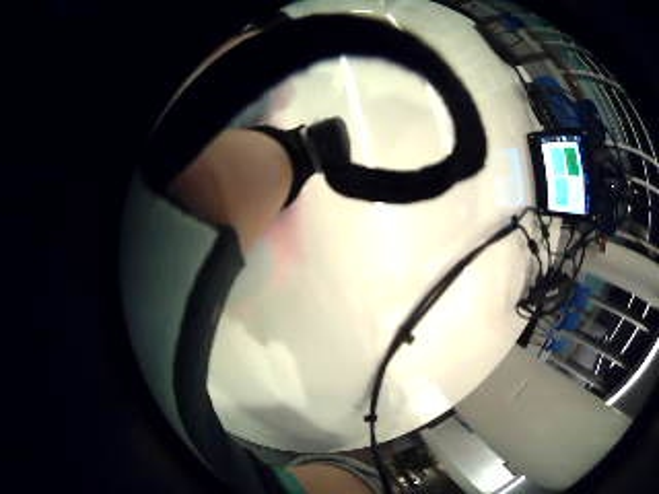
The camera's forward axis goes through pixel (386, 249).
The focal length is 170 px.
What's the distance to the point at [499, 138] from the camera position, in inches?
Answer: 5.7 inches
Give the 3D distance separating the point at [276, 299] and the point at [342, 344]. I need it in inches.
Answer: 2.4 inches
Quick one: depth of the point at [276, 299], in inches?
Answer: 3.4 inches
